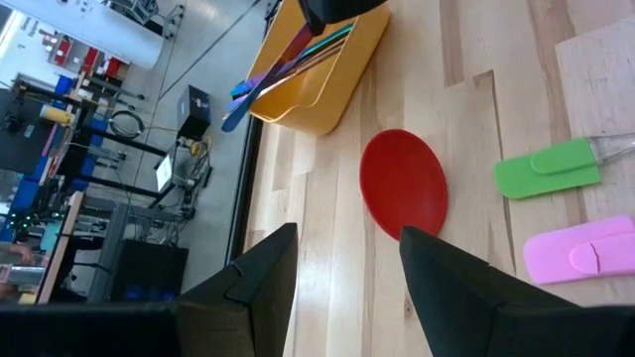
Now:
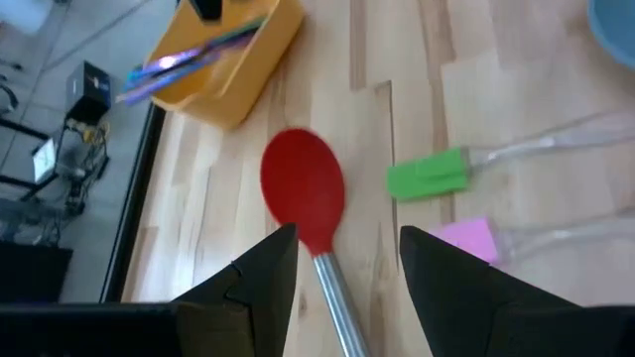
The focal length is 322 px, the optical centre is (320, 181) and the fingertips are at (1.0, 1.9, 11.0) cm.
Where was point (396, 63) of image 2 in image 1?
[498, 50]
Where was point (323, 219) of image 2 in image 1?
[426, 220]
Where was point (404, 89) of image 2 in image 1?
[509, 77]
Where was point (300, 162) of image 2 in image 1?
[398, 163]
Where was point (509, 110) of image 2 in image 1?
out of view
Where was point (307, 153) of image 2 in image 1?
[405, 153]
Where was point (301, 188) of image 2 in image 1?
[401, 190]
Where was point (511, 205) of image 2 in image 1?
out of view
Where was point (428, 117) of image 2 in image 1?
[542, 105]
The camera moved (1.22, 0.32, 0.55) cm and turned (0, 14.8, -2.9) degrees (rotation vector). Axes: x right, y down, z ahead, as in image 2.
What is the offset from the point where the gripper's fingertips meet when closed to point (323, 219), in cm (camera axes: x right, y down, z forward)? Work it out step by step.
In image 1: (426, 220)
Lens distortion: small
Corrected for the turn = (426, 220) rotated by (0, -14.8, 2.9) degrees = (337, 221)
Disparity in x = 337 - 323 = 14 px
Pixels from centre = 337 - 320 = 17 px
Depth = (focal length * move right - pixels from centre * move ahead) / disparity = (322 * 1.22 - 17 * 0.55) / 14 = (392.84 - 9.35) / 14 = 383.49 / 14 = 27.4 cm
Right of the camera = (x - centre x) * depth / focal length = (323 - 320) * 27.4 / 322 = 0.3 cm
Down from the camera = (y - centre y) * depth / focal length = (219 - 181) * 27.4 / 322 = 3.2 cm
From the fingertips = (right, down, depth) - fingertips = (0.3, 3.2, 27.4) - (1.0, 1.9, 11.0) = (-0.7, 1.3, 16.4) cm
Between the fingers? no
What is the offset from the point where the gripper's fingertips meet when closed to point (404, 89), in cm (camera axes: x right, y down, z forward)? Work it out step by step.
In image 1: (509, 77)
Lens distortion: small, but the point shifts too little to triangulate reliably
Estimated depth ~ 28.7 cm
Right of the camera = (x - centre x) * depth / focal length = (404 - 320) * 28.7 / 322 = 7.5 cm
Down from the camera = (y - centre y) * depth / focal length = (89 - 181) * 28.7 / 322 = -8.2 cm
From the fingertips = (right, down, depth) - fingertips = (7.5, -8.2, 28.7) - (1.0, 1.9, 11.0) = (6.5, -10.1, 17.7) cm
Between the fingers? no
